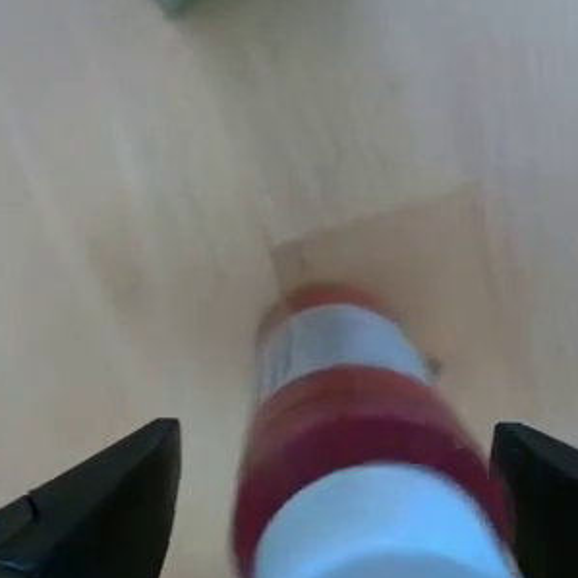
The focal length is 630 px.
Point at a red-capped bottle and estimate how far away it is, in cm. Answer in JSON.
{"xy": [372, 501], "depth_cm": 6.1}
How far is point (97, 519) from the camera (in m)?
0.071
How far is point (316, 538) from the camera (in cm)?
6.0
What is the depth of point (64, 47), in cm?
13.2
